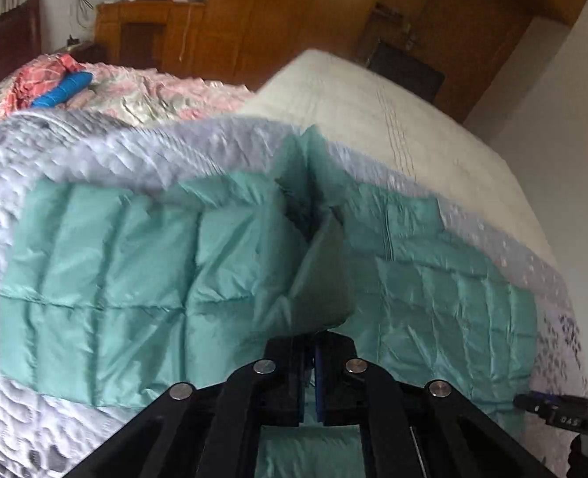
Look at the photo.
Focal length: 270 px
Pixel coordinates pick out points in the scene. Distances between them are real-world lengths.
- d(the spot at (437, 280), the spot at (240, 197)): 9.5 inches
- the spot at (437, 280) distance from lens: 11.3 inches
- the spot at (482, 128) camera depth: 70.2 inches
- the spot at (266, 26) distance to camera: 54.3 inches
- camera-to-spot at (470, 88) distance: 72.3 inches
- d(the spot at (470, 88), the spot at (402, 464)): 111.5 inches
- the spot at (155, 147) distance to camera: 8.7 inches
